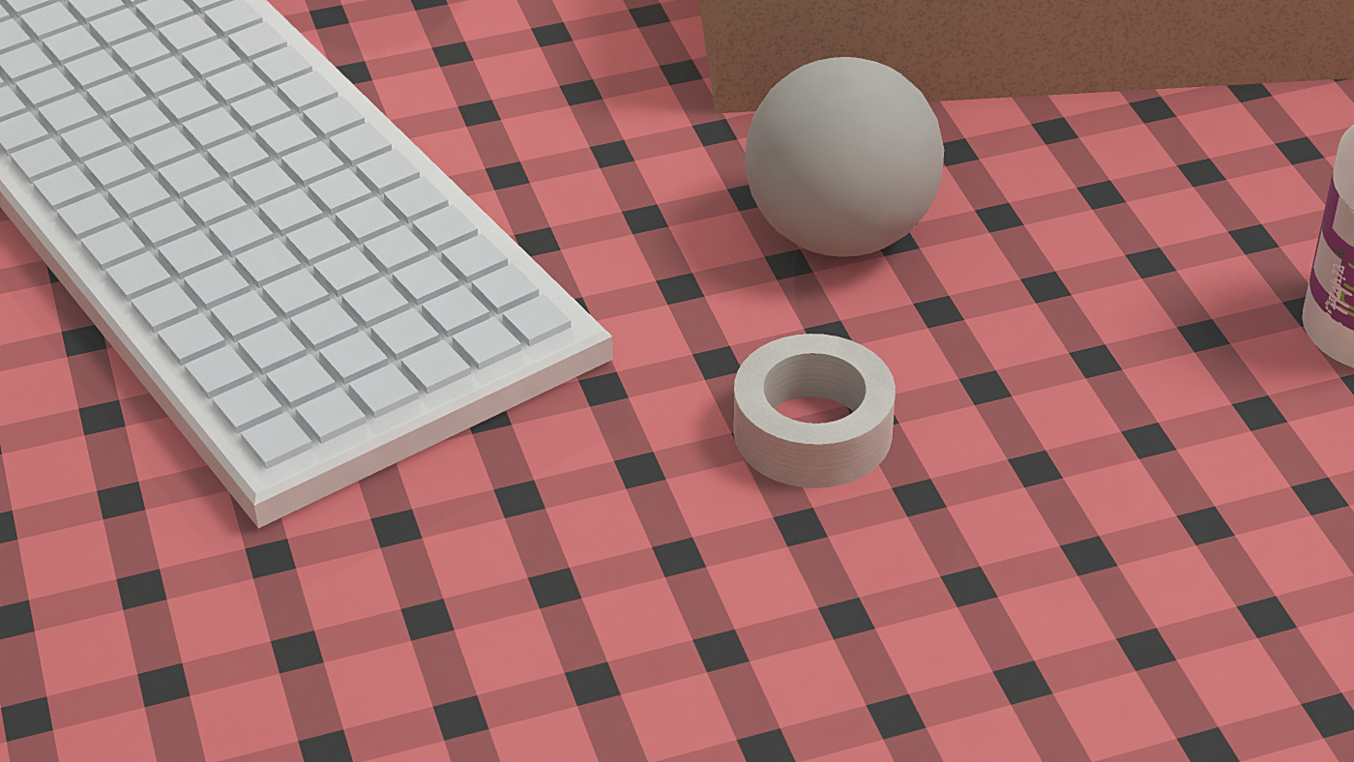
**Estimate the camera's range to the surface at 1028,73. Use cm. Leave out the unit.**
90.6

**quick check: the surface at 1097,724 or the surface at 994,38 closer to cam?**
surface at 1097,724

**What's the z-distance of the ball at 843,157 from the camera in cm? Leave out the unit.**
80.1

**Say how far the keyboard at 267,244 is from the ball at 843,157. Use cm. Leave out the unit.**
19.4

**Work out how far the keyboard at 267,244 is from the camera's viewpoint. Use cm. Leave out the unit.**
82.9

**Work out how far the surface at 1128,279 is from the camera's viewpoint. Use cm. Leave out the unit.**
83.8

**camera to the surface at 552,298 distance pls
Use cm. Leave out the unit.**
81.2

